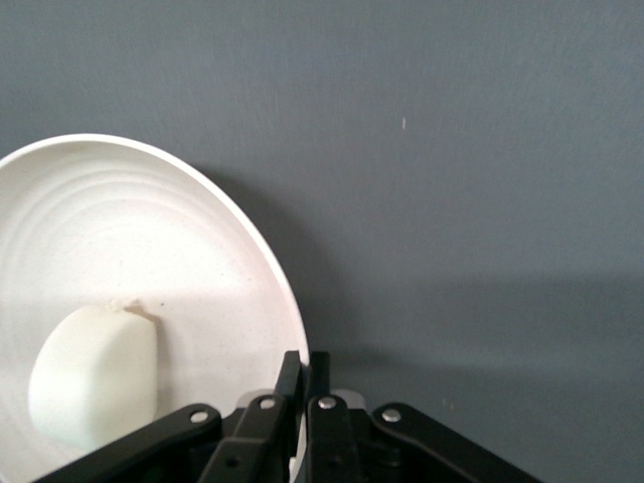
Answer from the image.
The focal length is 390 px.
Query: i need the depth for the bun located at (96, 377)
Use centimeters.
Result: Approximately 16.5cm.
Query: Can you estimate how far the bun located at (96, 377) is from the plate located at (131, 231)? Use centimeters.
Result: Approximately 6.9cm.
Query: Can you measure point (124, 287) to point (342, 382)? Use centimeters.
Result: Approximately 12.3cm.
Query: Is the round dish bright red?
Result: No, the round dish is white.
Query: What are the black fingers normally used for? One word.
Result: Gripping
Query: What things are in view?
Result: A round white dish holding a pale, smooth, rounded item, on a plain grey surface, with black gripper fingers at the bottom edge.
